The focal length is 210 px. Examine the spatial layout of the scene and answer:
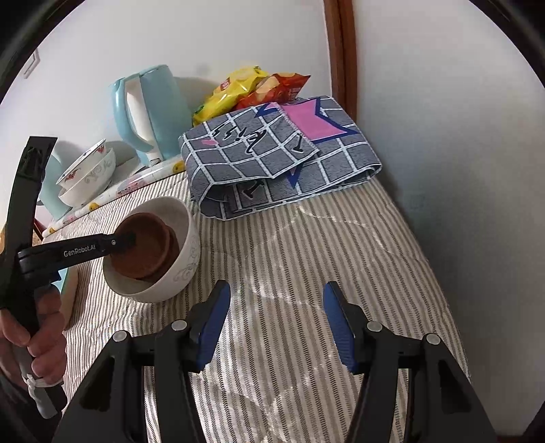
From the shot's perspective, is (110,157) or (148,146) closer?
(148,146)

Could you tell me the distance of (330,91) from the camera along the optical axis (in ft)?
1.490

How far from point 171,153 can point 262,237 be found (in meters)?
0.270

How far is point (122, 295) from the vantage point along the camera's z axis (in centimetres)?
14.7

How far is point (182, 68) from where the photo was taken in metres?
0.336

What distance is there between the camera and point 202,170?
227 mm

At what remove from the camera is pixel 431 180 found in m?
0.278

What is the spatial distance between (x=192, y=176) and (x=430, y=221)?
0.395 m

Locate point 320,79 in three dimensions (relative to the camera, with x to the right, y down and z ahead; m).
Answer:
(0.111, -0.391, 0.427)

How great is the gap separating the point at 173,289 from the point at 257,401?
0.127 m

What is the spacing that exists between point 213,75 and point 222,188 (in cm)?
33.4

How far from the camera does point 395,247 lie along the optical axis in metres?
0.207

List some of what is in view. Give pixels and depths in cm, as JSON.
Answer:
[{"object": "striped quilt", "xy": [307, 245], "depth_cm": 22.4}]

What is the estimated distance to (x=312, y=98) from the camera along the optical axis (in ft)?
1.020

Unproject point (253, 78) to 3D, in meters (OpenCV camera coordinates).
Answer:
(-0.043, -0.282, 0.309)

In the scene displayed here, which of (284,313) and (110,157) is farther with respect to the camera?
(110,157)

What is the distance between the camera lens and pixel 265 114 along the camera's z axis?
279 mm

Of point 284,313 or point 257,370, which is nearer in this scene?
point 257,370
